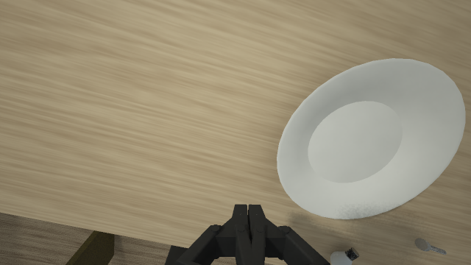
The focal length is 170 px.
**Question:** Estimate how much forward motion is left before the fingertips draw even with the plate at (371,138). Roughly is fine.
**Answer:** 68 mm

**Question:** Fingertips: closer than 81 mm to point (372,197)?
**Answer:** no

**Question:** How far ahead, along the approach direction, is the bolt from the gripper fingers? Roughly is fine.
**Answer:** 62 mm

